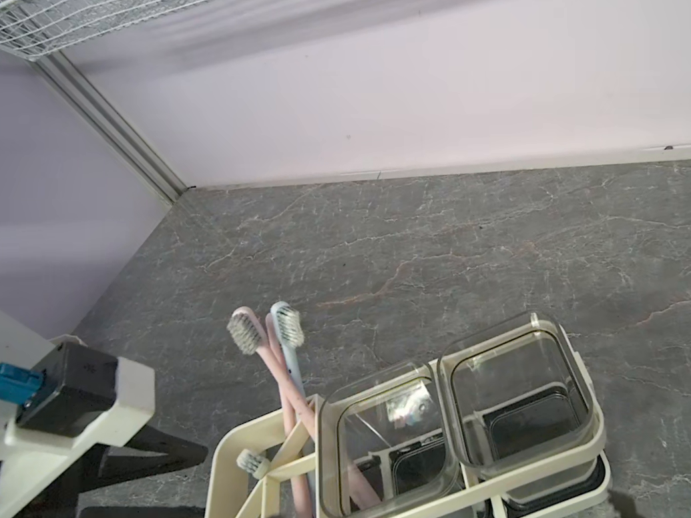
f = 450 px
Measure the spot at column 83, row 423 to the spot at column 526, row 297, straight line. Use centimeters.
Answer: Between the spot at column 83, row 423 and the spot at column 526, row 297, the distance is 32.4 cm.
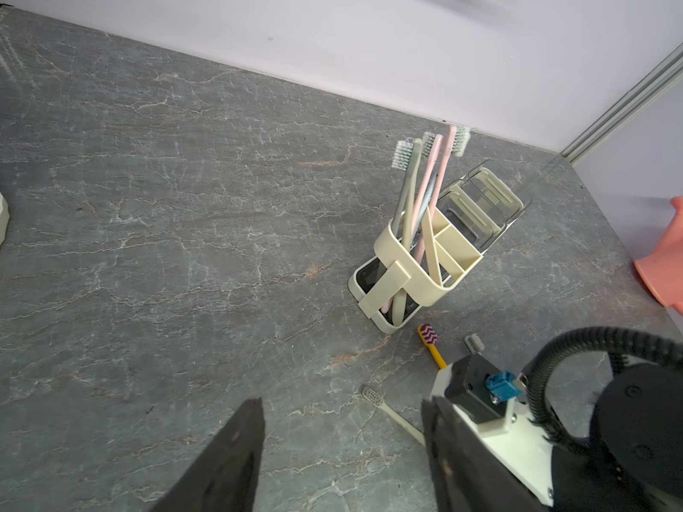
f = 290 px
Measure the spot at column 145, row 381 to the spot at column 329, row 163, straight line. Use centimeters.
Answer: Between the spot at column 145, row 381 and the spot at column 329, row 163, the distance is 34.3 cm.
